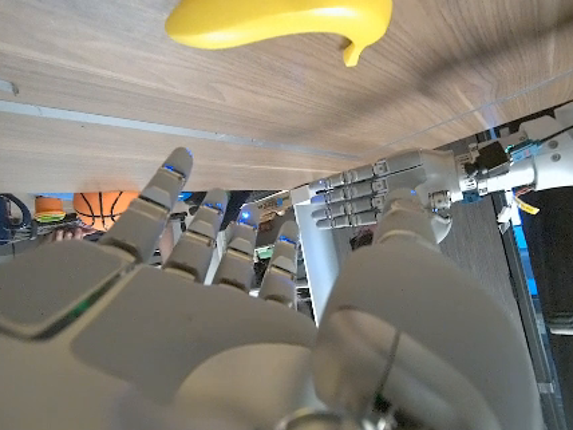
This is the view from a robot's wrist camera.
Prompt: For the log: distance between the banana at (276, 12) and the point at (340, 86), in millimetres? A rough figure will do.
Response: 184mm

Prompt: distance from camera to the point at (340, 86), in millimetres? A rough figure will do.
Response: 342mm

Prompt: Which is the closer of the two, the point at (2, 43) or the point at (10, 101)?
Response: the point at (2, 43)

Prompt: Which is nearer to us in this shot, the banana at (276, 12) or the point at (390, 78)?
Response: the banana at (276, 12)

Prompt: Which sits closer to the camera, the point at (8, 97) or the point at (75, 168), in this frame?
Response: the point at (8, 97)

Prompt: Any idea how far the point at (2, 43) is from the point at (83, 210), in millimetres? A rough figure will do.
Response: 410mm

